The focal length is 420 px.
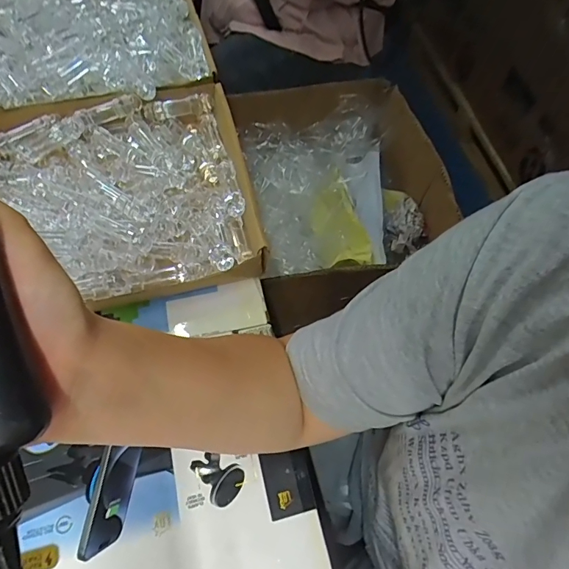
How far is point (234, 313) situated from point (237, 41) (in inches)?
25.20

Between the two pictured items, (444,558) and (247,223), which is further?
(247,223)

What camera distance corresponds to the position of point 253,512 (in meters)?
0.368

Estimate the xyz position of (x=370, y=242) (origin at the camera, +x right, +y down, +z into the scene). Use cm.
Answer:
(15.0, -7.3, 73.3)

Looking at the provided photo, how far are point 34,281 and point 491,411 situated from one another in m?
0.236

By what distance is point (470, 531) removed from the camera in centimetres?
25.6

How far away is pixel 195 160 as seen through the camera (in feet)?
1.720

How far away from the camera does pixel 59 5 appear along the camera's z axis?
563 millimetres

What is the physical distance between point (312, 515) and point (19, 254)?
1.064ft

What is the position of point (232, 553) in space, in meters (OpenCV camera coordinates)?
(-0.044, 0.228, 0.355)

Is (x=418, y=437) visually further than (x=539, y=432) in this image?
Yes

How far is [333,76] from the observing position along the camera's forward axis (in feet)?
2.792

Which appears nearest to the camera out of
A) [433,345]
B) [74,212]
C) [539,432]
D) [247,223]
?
[539,432]

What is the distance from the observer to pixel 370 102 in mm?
778

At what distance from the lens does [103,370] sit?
182 millimetres

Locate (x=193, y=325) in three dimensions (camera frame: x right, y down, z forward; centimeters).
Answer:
(-9.6, 4.3, 44.3)

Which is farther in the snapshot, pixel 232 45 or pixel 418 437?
pixel 232 45

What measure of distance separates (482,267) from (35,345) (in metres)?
0.213

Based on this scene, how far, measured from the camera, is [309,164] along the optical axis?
2.659ft

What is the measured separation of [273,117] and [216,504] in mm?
679

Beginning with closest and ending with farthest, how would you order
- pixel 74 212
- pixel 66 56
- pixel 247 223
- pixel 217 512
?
pixel 217 512
pixel 74 212
pixel 247 223
pixel 66 56

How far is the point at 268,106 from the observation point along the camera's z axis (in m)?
0.787

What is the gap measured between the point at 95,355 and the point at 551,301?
0.214 metres
